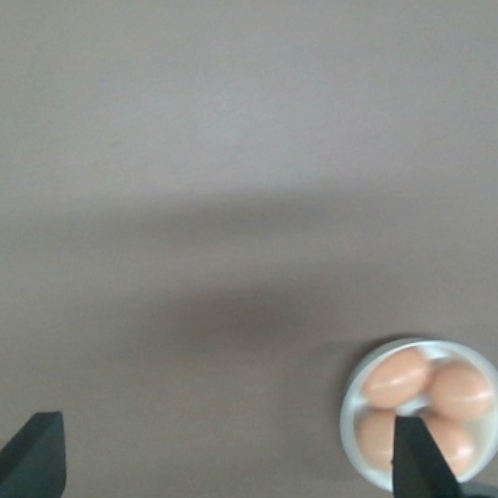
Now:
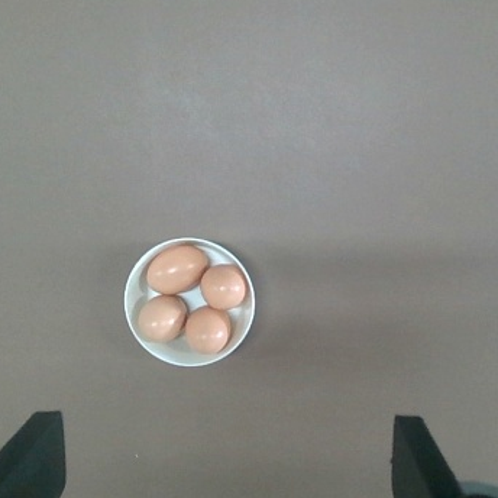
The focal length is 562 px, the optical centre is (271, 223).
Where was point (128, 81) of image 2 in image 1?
[306, 149]
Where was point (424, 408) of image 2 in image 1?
out of view
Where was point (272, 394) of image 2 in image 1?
out of view
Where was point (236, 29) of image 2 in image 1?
[435, 75]
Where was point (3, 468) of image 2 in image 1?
on the gripper
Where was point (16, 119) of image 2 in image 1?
[168, 208]
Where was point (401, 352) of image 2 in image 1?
out of view
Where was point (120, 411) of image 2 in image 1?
out of view
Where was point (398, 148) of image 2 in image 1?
out of view
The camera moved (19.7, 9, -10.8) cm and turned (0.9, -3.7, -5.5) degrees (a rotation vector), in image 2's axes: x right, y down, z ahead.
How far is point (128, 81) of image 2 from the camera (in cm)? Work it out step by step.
Same point in image 1: (306, 149)
Lens distortion: small
With the camera's turn undone = (306, 149) rotated by (-0.9, 3.7, 5.5) degrees = (349, 163)
Shift in x = 349 - 128 = 221 px
Pixels from centre = 349 - 271 = 78 px
Depth = (focal length * move right - pixels from centre * move ahead) / shift = (562 * 19.7 - 78 * (-10.8)) / 221 = (11071.4 - (-842.4)) / 221 = 11913.8 / 221 = 53.9 cm
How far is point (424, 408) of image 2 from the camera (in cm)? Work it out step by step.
Same point in image 1: out of view, so can't triangulate
Depth ~ 55.8 cm
